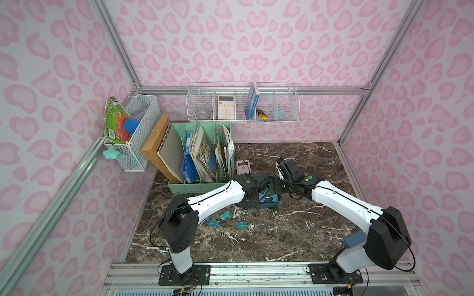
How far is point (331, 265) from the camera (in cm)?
68.4
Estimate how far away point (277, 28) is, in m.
0.788
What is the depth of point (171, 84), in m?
0.966
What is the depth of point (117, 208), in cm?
83.3
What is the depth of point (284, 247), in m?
0.823
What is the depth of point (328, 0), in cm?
71.8
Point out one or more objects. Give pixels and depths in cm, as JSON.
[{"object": "blue round disc", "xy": [130, 125], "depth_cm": 77.1}, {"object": "white mesh side basket", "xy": [134, 154], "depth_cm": 73.6}, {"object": "mint star hook", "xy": [111, 153], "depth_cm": 64.0}, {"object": "clear tape roll", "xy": [201, 114], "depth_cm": 97.8}, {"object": "white orange calculator", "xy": [226, 103], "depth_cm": 95.5}, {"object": "blue book in basket", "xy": [253, 96], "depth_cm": 86.9}]
